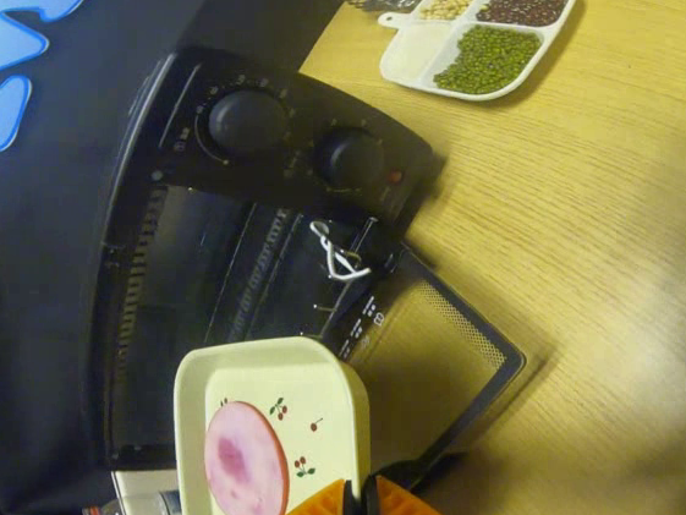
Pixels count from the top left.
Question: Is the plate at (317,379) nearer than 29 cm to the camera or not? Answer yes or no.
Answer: yes

